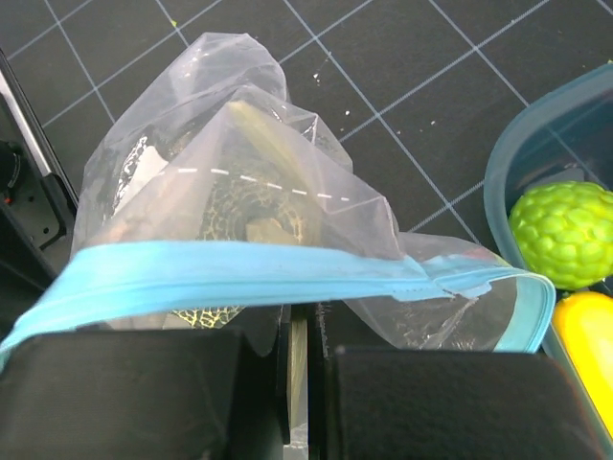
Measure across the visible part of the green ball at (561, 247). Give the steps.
True size ≈ 7.3 cm
Opposite edges: (561, 183), (561, 288)
Size in pixels = 288 - 183 = 105 px
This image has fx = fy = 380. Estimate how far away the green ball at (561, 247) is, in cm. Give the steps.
Depth = focal length * true size / size in pixels = 380 * 7.3 / 105 = 26.4 cm
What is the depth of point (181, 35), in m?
0.390
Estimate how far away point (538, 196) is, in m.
0.263
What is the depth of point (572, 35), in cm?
32.6
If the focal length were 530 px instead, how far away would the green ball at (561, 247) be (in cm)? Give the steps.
Depth = focal length * true size / size in pixels = 530 * 7.3 / 105 = 36.8 cm
